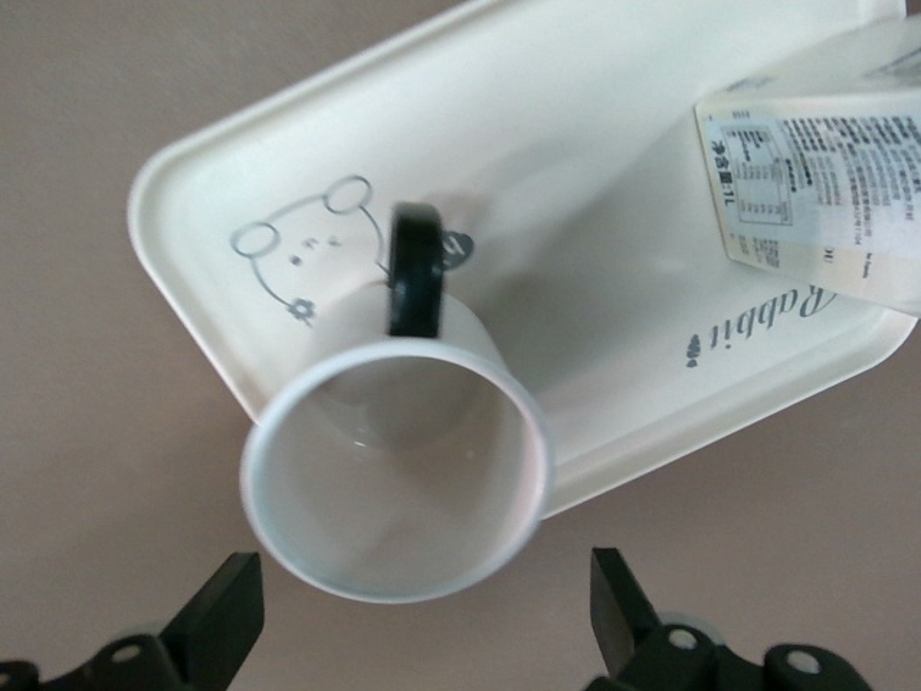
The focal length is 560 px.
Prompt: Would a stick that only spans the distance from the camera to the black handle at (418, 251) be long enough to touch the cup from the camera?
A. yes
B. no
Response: B. no

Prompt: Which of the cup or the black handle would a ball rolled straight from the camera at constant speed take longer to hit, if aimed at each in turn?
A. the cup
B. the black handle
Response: A. the cup

